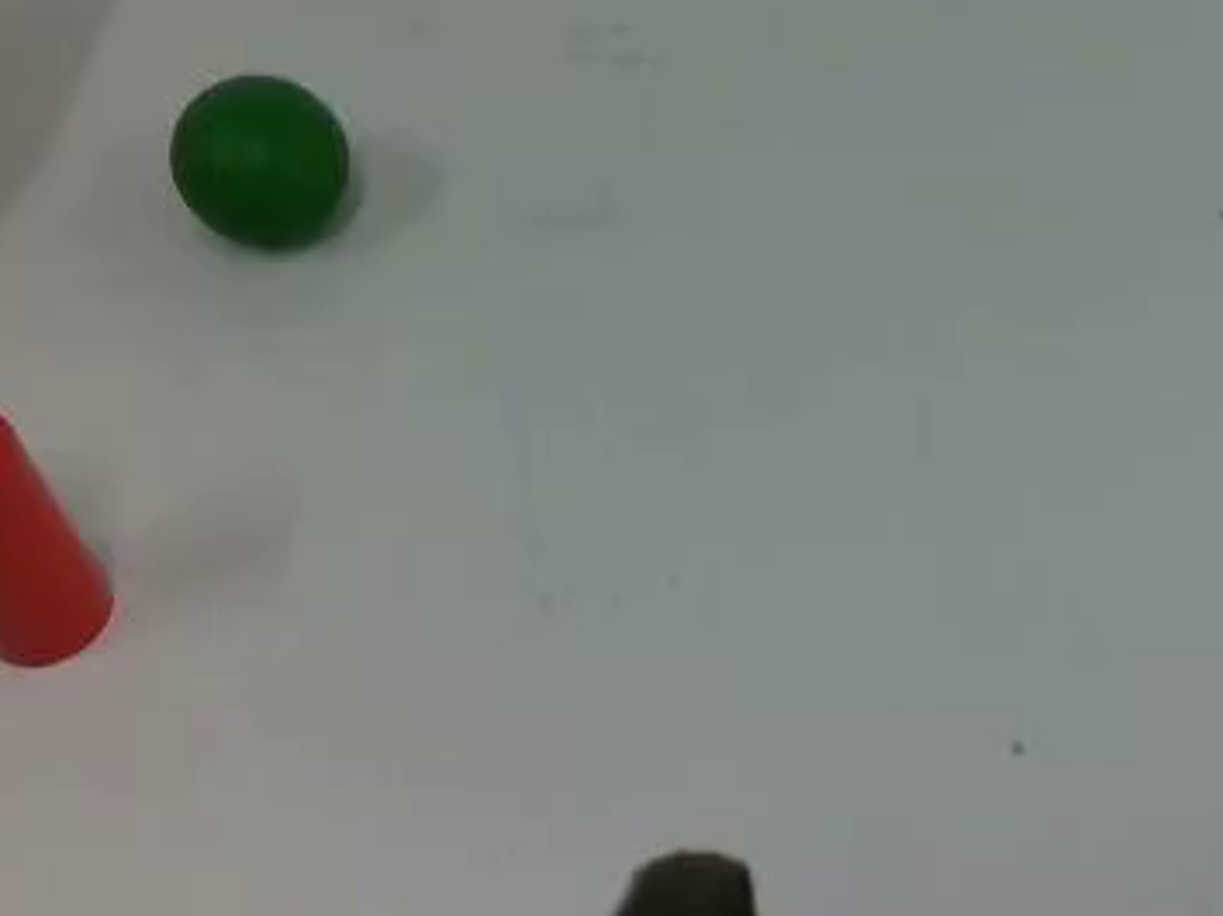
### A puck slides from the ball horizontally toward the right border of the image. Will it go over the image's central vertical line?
yes

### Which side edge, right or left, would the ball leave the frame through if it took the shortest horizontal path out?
left

